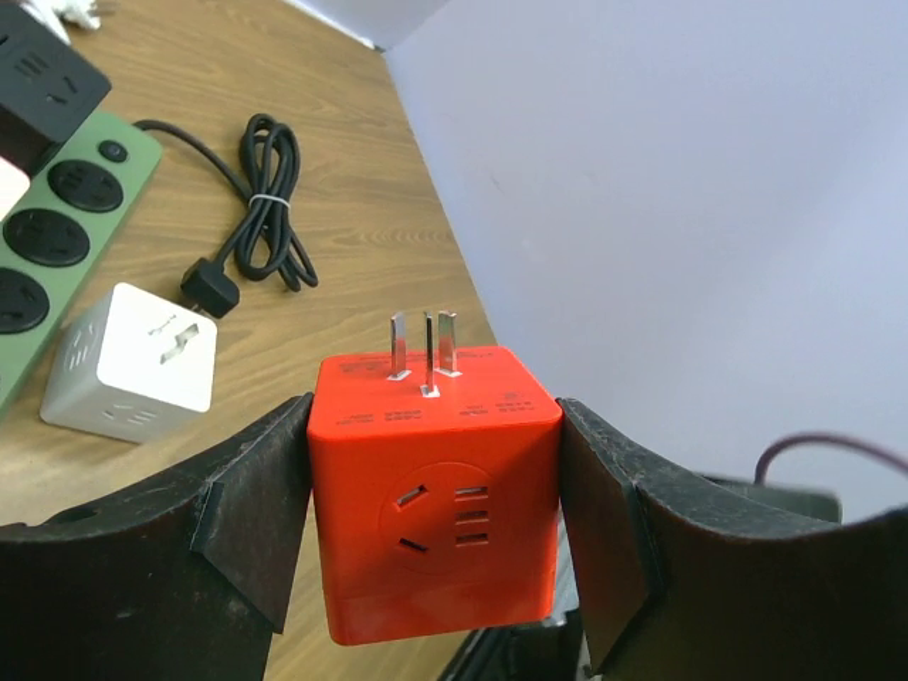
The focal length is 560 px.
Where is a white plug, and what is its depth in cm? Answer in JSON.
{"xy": [134, 362], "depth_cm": 27.4}
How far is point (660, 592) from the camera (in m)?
0.073
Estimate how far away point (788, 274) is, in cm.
65.4
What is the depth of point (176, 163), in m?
0.417
